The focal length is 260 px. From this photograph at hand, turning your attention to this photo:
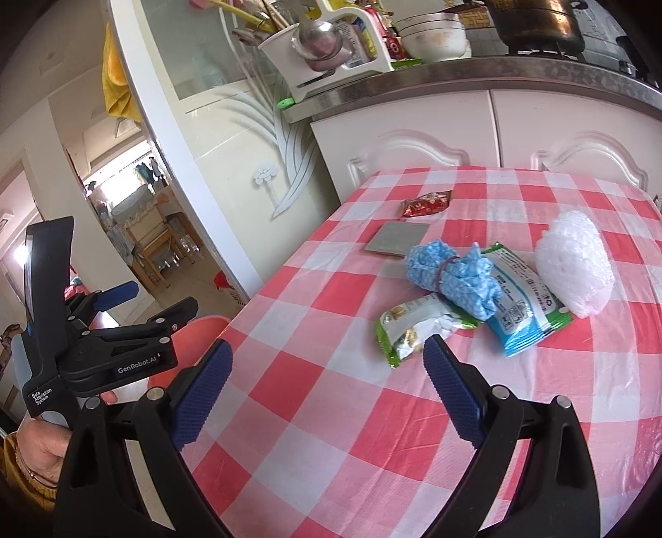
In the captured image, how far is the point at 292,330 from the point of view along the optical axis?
0.831ft

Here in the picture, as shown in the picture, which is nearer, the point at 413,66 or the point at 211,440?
the point at 211,440

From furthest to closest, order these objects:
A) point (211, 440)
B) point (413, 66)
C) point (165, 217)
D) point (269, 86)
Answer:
1. point (165, 217)
2. point (269, 86)
3. point (413, 66)
4. point (211, 440)

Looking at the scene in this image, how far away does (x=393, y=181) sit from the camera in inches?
17.58

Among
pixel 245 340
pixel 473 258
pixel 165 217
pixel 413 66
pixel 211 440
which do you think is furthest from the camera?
pixel 165 217

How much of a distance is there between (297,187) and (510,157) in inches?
19.94

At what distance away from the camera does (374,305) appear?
23.8 centimetres

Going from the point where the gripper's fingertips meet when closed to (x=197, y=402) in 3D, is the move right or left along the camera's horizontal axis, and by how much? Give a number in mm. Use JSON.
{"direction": "left", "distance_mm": 48}

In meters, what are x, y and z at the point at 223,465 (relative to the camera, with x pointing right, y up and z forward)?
(-0.088, -0.165, 0.154)

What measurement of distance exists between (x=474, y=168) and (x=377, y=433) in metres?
0.44

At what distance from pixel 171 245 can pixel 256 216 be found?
2132mm

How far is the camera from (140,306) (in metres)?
1.85

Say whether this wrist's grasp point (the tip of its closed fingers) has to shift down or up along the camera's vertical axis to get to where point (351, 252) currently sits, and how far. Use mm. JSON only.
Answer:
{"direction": "up", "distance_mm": 59}

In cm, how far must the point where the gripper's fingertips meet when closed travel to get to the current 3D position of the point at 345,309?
11.9

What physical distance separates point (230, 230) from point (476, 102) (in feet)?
1.72

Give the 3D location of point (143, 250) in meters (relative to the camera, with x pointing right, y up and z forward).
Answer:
(-1.638, 0.171, 1.828)

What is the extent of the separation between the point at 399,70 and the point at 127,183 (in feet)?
16.86

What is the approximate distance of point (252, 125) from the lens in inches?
20.18

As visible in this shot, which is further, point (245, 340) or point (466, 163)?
point (466, 163)

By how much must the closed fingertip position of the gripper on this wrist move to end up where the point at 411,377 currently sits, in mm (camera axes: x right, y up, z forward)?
(61, -43, 39)

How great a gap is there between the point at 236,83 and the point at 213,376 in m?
0.62

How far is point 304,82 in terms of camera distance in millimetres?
416

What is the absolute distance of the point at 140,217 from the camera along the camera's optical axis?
5.559 ft

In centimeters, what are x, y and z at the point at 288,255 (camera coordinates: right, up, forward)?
(-10.3, 3.9, 66.6)

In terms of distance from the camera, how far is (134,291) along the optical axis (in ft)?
0.70

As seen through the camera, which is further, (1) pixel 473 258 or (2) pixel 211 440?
(2) pixel 211 440

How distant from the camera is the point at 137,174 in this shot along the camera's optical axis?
367.5 centimetres
